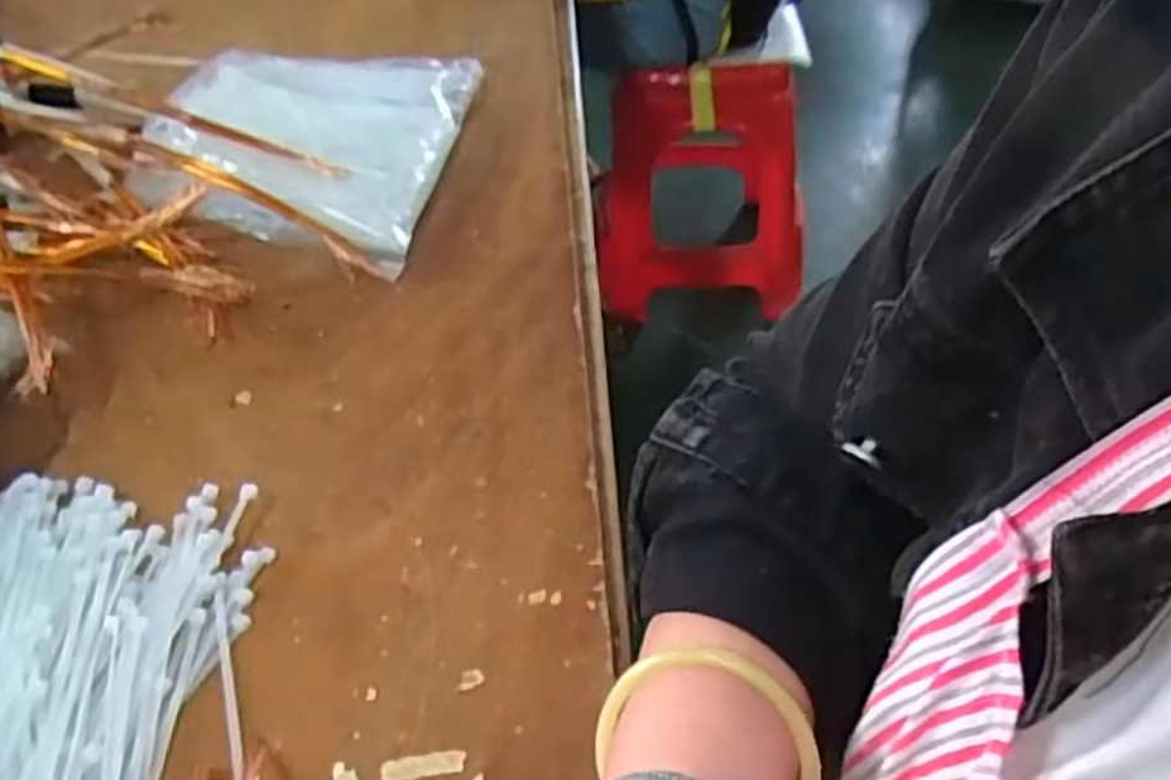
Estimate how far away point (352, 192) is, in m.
0.605
